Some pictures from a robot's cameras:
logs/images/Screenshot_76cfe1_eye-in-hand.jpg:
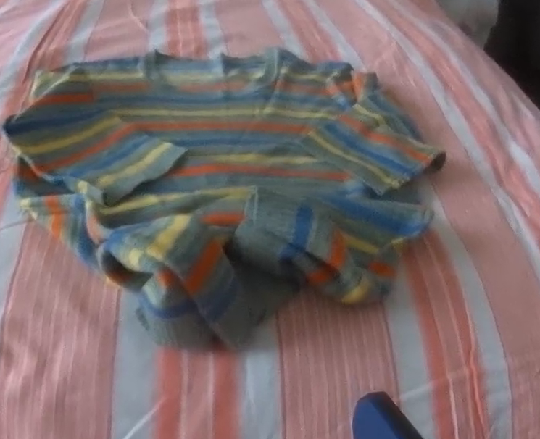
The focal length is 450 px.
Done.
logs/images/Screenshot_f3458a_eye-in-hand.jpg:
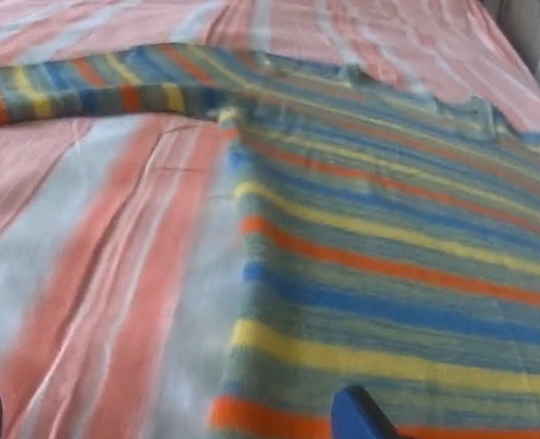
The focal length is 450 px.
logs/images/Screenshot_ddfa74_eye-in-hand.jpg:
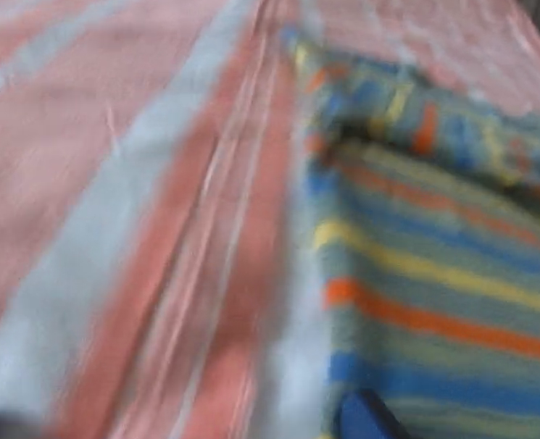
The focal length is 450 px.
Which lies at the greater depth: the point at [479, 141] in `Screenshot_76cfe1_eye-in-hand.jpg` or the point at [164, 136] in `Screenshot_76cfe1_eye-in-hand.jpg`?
The point at [479, 141] in `Screenshot_76cfe1_eye-in-hand.jpg`.

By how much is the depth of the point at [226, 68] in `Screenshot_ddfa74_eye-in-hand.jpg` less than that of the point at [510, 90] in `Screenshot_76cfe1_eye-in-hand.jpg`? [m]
0.37 metres.

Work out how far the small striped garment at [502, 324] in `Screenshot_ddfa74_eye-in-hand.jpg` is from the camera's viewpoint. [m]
0.16 metres.

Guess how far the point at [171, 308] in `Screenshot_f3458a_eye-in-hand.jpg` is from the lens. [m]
0.16 metres.

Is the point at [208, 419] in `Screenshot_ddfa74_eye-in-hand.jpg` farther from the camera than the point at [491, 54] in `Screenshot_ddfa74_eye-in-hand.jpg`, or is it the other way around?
The point at [491, 54] in `Screenshot_ddfa74_eye-in-hand.jpg`.

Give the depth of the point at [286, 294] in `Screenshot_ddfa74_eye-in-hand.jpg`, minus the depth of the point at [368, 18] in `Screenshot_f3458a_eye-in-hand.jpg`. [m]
-0.72 metres.

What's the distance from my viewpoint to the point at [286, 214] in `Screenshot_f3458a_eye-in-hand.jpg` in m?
0.21 metres.

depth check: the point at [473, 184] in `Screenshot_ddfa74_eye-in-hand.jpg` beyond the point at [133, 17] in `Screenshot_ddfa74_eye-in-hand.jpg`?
No.

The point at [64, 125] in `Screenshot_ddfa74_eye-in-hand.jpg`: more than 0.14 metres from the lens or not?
Yes.

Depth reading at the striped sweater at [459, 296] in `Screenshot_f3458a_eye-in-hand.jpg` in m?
0.20 metres.

